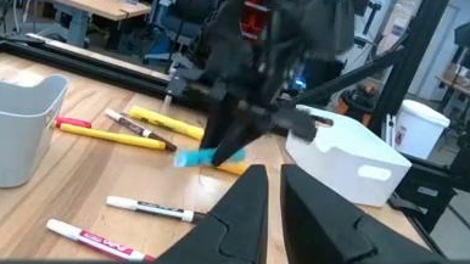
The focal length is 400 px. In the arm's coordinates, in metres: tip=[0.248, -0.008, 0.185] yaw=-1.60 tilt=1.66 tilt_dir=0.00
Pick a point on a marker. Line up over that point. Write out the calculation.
Marker: pixel (117, 251)
Where the gripper would land: below the picture
Error right in the picture ≈ -0.061 m
Error up in the picture ≈ 0.198 m
Picture right, in the arm's axes = (cos(yaw), sin(yaw)) = (cos(-1.60), sin(-1.60)) = (-0.029, -1.000)
Picture up, in the arm's axes = (-sin(yaw), cos(yaw)) = (1.000, -0.029)
Move = error right * picture right + error up * picture up = -0.061 * (-0.029, -1.000) + 0.198 * (1.000, -0.029) = (0.200, 0.055) m
New position = tip + move = (0.248, -0.008) + (0.200, 0.055) = (0.448, 0.047) m
Distance to move = sqrt(0.200^2 + 0.055^2) = 0.207 m
Lined up to begin with (within 0.02 m)? 0.207 >= 0.02, so no
